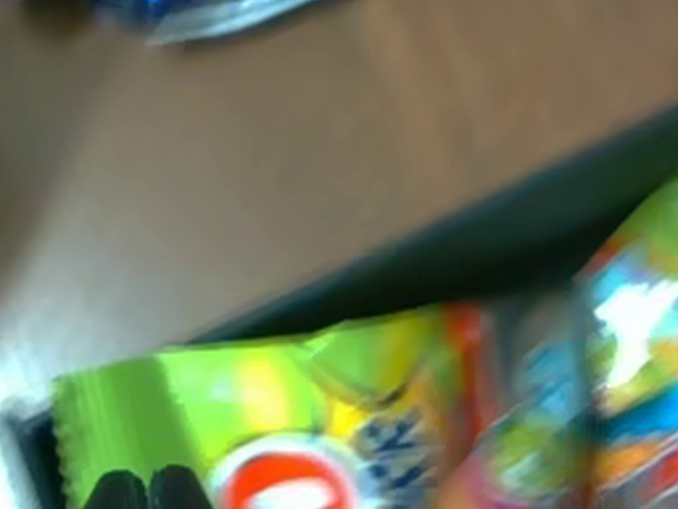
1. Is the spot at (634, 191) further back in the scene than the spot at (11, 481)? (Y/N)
N.
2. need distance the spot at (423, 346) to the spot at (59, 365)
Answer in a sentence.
The straight-line distance between the spot at (423, 346) and the spot at (59, 365) is 112mm.
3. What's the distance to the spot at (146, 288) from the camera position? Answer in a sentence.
The distance between the lens and the spot at (146, 288) is 241mm.
